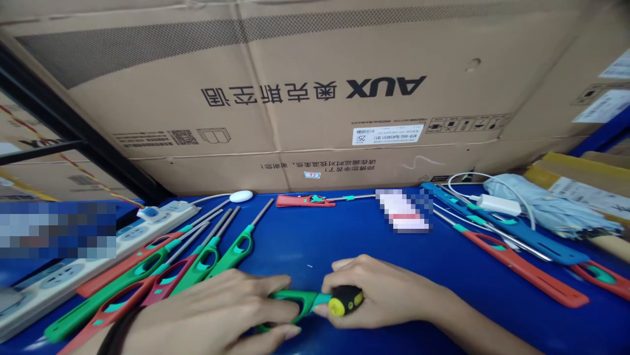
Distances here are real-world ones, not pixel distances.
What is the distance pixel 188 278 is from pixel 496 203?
64.4 centimetres

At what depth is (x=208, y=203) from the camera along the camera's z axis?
0.44m

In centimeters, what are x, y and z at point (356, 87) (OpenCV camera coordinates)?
(6.4, -20.6, 27.3)

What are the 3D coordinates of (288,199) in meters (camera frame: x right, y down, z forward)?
(-0.081, 0.075, 0.407)

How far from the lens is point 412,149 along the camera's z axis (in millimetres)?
372

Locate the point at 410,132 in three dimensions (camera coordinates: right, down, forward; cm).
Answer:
(19.3, -12.7, 33.7)

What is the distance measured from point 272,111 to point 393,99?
226mm

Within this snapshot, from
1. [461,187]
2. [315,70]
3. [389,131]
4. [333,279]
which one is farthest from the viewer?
[461,187]

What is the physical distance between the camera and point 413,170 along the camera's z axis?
1.391 feet

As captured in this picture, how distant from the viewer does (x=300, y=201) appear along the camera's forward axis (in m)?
0.41

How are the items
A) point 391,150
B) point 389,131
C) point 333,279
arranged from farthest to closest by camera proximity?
1. point 391,150
2. point 389,131
3. point 333,279

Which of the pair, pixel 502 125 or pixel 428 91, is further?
pixel 502 125

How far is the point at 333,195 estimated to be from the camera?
44.1 centimetres

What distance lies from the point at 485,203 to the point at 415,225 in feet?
0.65

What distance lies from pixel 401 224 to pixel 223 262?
358 mm

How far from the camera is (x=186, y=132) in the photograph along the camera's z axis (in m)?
0.33

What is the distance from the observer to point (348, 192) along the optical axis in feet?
1.50

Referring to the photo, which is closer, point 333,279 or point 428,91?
point 333,279

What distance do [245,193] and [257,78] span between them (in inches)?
13.68

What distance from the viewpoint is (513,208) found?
13.99 inches

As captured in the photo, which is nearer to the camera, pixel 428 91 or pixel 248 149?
pixel 428 91

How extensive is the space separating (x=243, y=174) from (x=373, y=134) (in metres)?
0.35

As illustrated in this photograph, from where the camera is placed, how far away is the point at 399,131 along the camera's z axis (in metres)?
0.33
